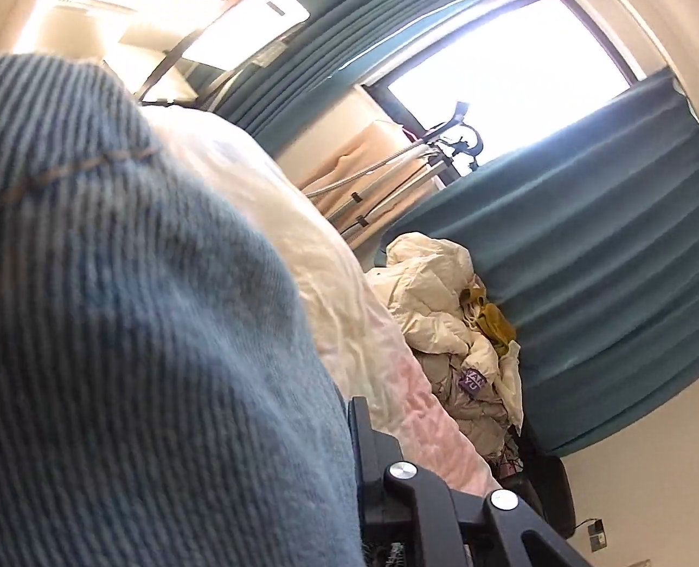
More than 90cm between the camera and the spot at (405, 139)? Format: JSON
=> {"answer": true}
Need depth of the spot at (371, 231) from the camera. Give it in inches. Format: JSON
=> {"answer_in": 56.8}
